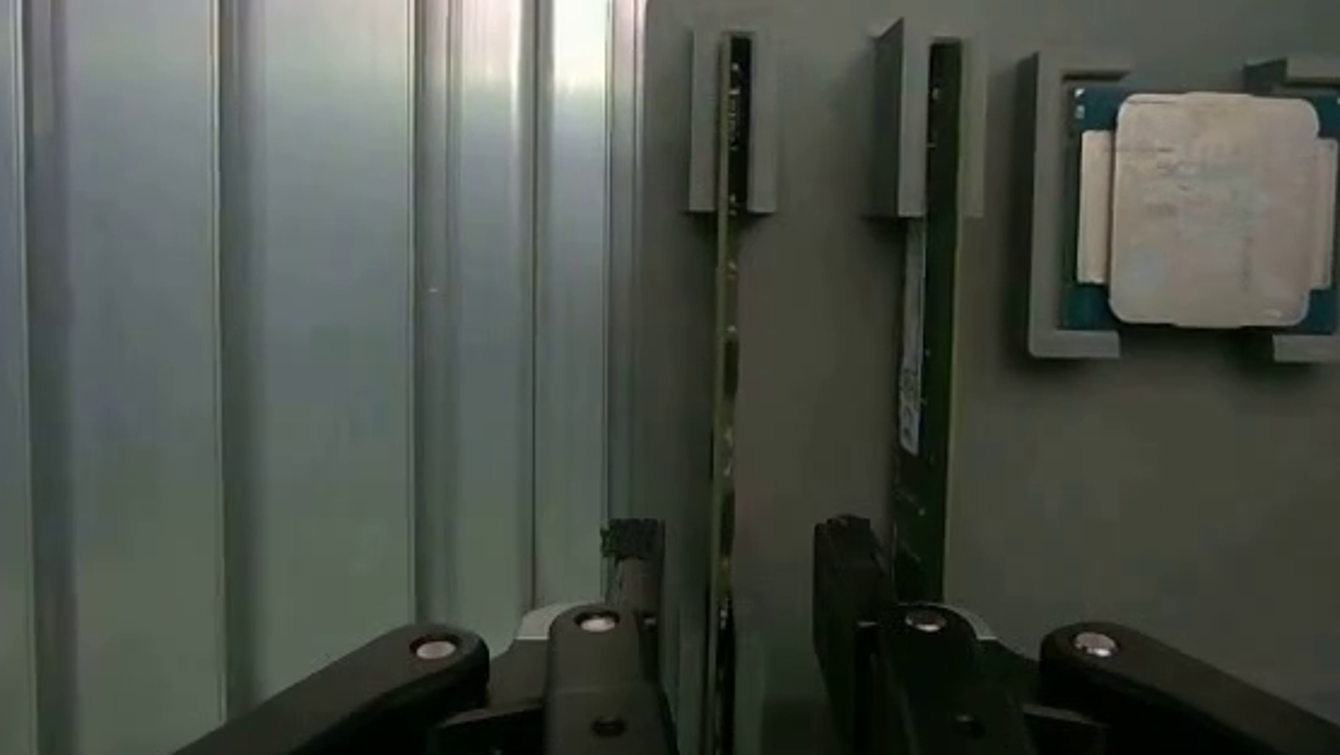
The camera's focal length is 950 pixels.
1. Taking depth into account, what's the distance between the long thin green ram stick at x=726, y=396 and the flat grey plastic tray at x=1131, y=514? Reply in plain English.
Close to 8.9 cm.
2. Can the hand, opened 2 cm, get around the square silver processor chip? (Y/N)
N
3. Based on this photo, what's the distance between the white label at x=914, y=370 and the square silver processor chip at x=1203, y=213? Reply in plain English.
~6.1 cm
